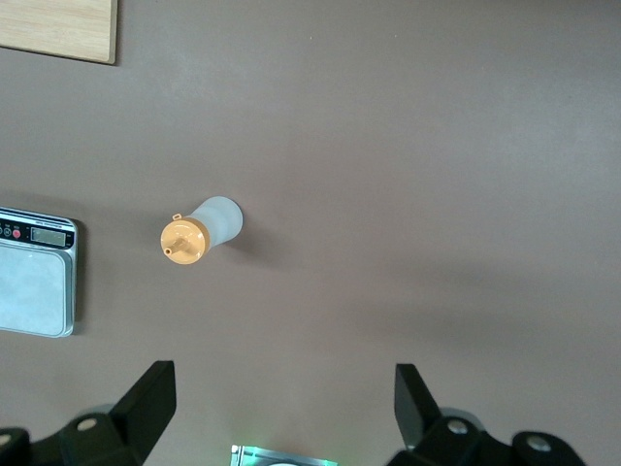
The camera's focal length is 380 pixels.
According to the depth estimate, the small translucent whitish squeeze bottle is 48 centimetres from the camera.
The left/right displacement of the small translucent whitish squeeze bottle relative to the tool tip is 11 centimetres left.
